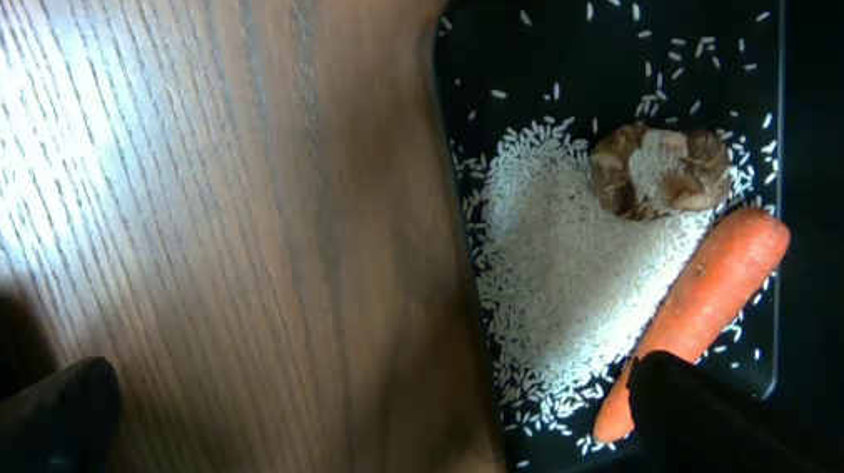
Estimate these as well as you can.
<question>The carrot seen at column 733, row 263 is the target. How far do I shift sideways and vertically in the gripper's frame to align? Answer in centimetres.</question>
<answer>16.0 cm to the right; 6.3 cm down</answer>
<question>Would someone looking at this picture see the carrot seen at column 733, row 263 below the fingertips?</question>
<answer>no</answer>
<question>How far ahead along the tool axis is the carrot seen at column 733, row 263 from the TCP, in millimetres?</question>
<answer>around 131 mm</answer>
